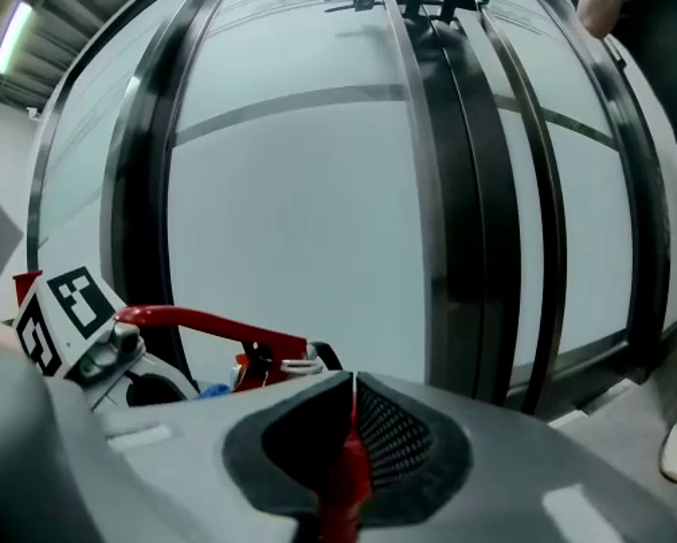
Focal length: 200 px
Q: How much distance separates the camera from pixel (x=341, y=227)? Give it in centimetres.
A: about 37.5 centimetres
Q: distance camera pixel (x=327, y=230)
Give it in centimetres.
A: about 37.9 centimetres
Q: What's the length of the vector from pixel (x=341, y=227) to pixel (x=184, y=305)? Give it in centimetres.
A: about 42.9 centimetres
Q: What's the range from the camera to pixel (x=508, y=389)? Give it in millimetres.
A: about 341 millimetres
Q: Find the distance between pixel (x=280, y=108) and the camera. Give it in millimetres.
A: about 376 millimetres
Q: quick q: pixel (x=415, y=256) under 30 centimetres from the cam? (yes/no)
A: no
